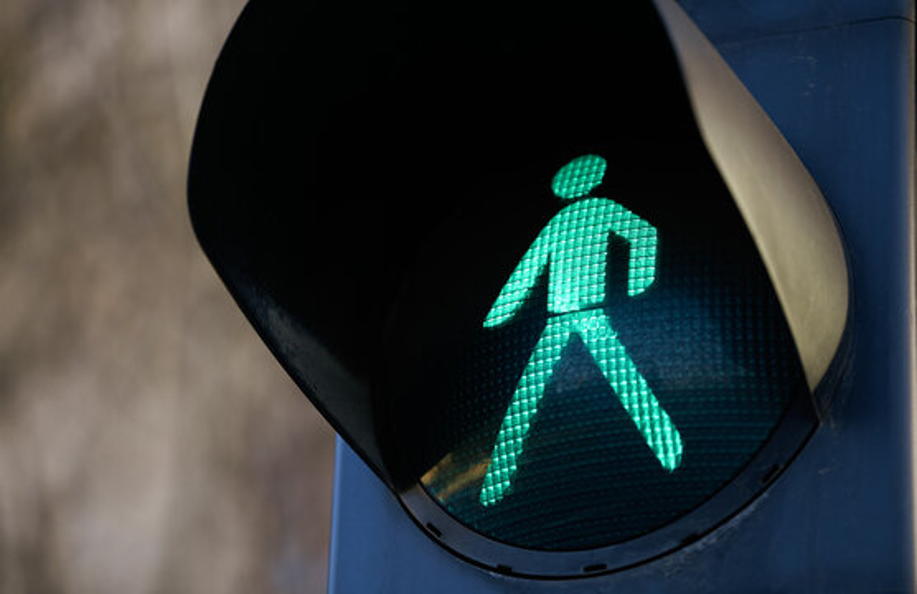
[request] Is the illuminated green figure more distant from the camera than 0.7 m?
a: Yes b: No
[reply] a: Yes
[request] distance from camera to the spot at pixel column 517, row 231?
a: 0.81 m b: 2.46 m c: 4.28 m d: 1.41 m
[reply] d: 1.41 m
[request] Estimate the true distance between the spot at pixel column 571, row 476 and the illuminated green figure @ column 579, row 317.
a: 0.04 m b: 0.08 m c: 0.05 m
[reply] b: 0.08 m
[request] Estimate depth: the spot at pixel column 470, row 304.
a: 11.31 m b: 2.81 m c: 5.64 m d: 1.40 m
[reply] d: 1.40 m
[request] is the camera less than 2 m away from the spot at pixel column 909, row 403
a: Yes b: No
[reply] a: Yes
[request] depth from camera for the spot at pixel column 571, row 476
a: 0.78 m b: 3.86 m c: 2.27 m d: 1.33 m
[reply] d: 1.33 m
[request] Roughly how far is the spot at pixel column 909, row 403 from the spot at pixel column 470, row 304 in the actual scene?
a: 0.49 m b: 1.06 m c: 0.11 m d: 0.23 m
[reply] d: 0.23 m
